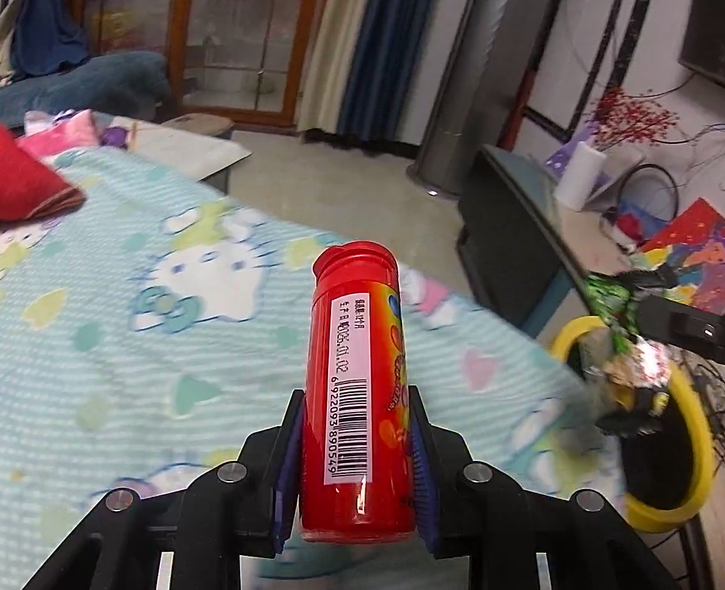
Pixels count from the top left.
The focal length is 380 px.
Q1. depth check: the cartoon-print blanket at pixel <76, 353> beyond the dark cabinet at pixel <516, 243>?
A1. no

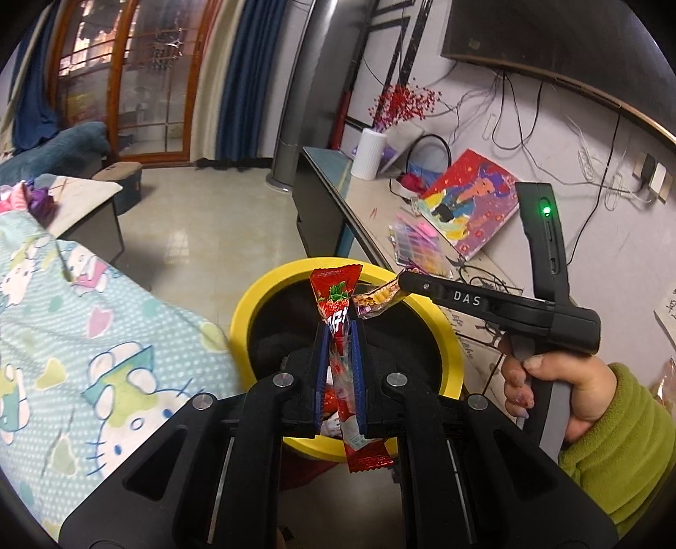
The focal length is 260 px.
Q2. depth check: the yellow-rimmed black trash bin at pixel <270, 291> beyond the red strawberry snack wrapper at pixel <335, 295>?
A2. yes

